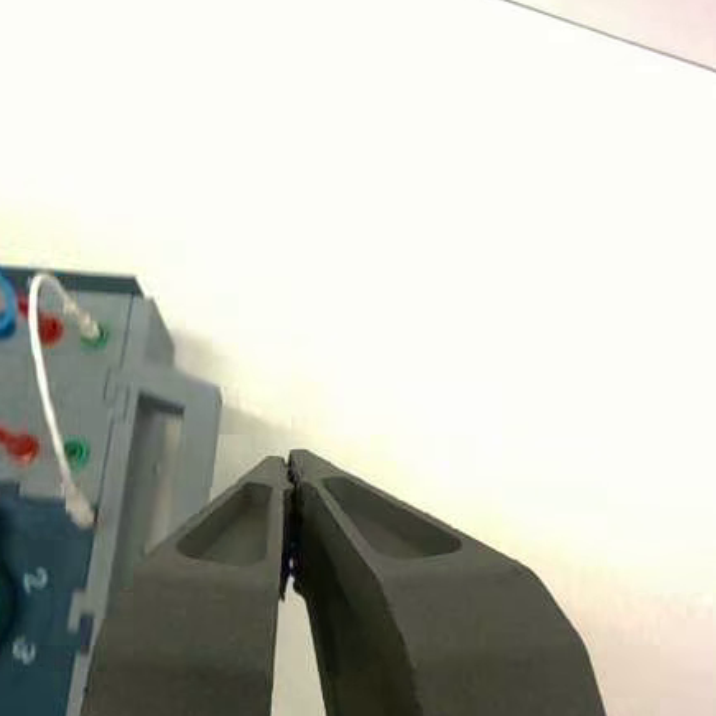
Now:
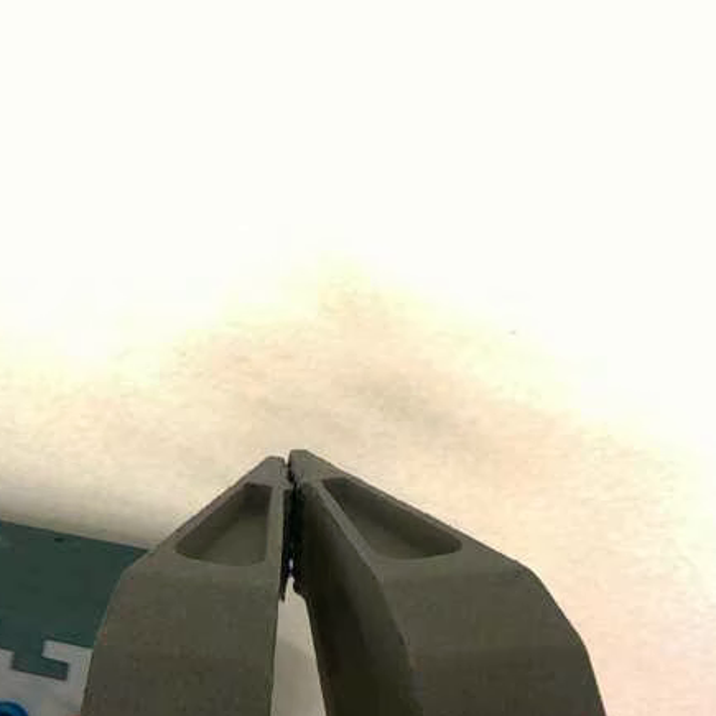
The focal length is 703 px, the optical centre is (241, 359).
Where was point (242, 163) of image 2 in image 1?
[154, 114]
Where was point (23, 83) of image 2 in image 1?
[25, 82]
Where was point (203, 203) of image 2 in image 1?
[131, 135]
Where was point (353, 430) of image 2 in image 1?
[227, 251]
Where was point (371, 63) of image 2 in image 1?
[226, 62]
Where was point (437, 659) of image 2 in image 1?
on the gripper
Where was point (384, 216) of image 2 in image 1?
[238, 135]
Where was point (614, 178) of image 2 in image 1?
[368, 108]
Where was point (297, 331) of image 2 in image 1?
[189, 198]
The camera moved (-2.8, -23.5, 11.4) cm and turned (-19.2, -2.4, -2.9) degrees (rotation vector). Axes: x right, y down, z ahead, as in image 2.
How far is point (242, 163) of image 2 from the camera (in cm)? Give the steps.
In image 1: (154, 114)
Lens distortion: small
Without the rotation = (154, 114) rotated by (19.2, 2.4, 2.9) degrees = (191, -201)
Parallax in y = -201 - 163 = -364 px
Pixels from centre = -201 - 359 = -560 px
Depth = (focal length × move down - pixels from centre × move ahead) / parallax = (703 × (-23.5) - (-560) × 11.4) / (-364) = (-16520.5 - (-6384)) / (-364) = -10136.5 / (-364) = 27.8 cm
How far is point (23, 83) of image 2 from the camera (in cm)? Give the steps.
In image 1: (25, 82)
Lens distortion: small
Without the rotation = (25, 82) rotated by (19.2, 2.4, 2.9) degrees = (36, -253)
Parallax in y = -253 - 83 = -336 px
Pixels from centre = -253 - 359 = -612 px
Depth = (focal length × move down - pixels from centre × move ahead) / parallax = (703 × (-23.5) - (-612) × 11.4) / (-336) = (-16520.5 - (-6976.8)) / (-336) = -9543.7 / (-336) = 28.4 cm
